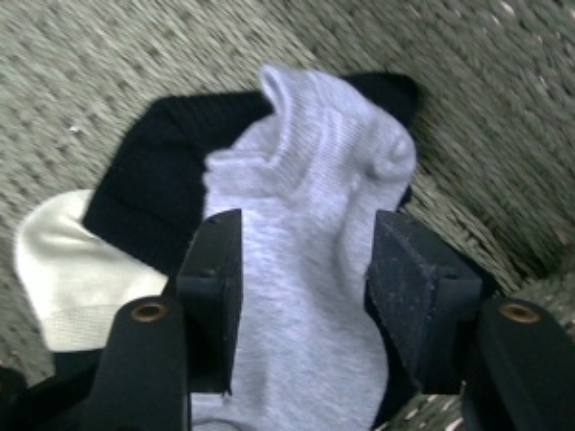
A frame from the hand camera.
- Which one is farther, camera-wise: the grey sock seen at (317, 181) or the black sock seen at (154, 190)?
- The black sock
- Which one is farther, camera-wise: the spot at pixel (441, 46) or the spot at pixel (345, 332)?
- The spot at pixel (441, 46)
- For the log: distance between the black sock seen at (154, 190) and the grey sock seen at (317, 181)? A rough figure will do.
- Approx. 69 mm
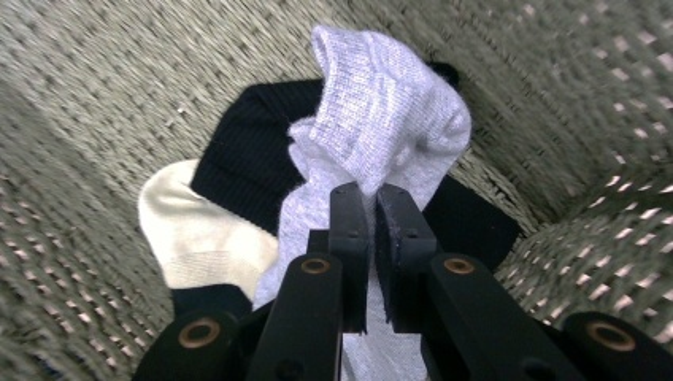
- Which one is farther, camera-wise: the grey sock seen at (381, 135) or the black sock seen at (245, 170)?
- The black sock
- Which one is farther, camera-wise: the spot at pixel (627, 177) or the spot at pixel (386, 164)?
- The spot at pixel (627, 177)
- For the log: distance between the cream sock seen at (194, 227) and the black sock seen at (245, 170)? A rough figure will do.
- Approx. 40 mm
